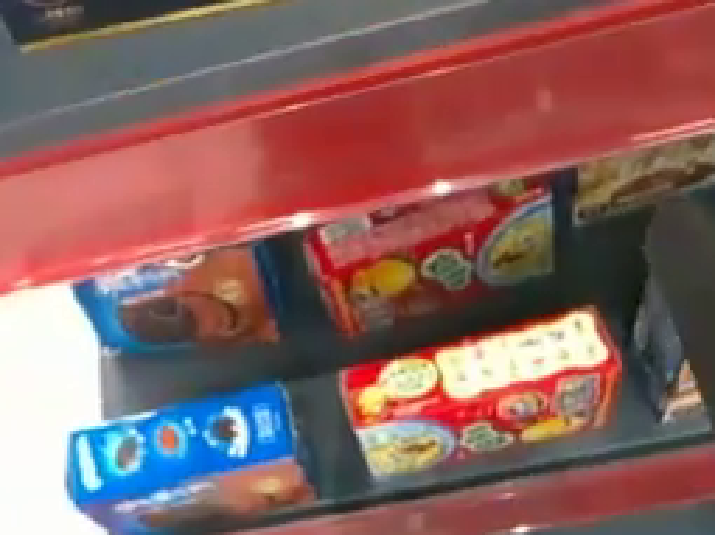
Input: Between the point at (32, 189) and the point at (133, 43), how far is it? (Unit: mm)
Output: 48 millimeters
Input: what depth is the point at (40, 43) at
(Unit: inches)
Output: 10 inches
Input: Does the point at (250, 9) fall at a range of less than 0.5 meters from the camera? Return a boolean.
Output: true
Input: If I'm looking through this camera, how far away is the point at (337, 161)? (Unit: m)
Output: 0.24 meters
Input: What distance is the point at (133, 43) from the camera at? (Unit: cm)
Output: 24 centimeters
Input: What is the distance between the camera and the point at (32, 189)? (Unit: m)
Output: 0.23 meters
